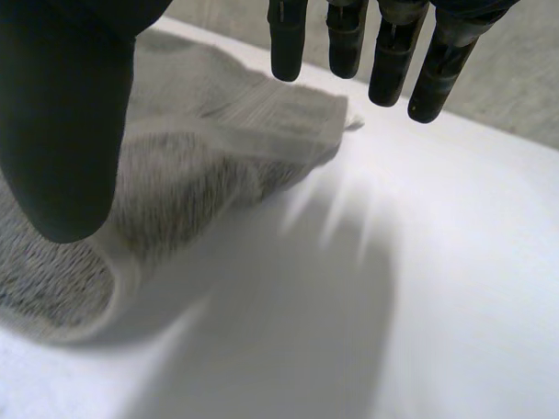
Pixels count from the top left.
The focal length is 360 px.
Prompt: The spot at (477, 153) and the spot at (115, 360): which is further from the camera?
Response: the spot at (477, 153)

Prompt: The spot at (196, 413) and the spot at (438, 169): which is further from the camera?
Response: the spot at (438, 169)

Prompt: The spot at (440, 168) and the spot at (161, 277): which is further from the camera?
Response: the spot at (440, 168)

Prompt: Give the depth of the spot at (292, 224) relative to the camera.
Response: 32.6 centimeters

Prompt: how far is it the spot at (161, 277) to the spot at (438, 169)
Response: 34.9 centimeters

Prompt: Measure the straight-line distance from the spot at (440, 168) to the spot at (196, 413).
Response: 38.5 centimeters

